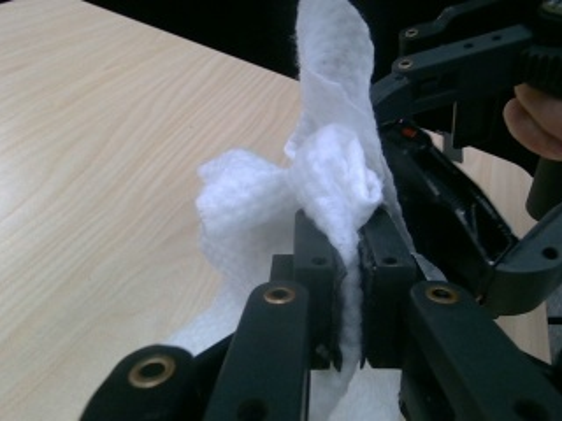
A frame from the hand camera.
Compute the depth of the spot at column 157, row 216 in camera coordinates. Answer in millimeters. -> The estimated depth of the spot at column 157, row 216 from the camera is 268 millimeters.
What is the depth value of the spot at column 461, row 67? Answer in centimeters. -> From the viewpoint of this photo, the spot at column 461, row 67 is 13.5 centimeters away.
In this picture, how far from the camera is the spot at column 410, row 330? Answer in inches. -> Measured from the camera, the spot at column 410, row 330 is 2.7 inches away.
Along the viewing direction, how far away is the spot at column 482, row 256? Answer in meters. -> From where the picture was taken, the spot at column 482, row 256 is about 0.084 meters away.
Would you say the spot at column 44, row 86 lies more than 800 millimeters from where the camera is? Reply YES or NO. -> NO
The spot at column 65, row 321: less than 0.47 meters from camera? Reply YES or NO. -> YES
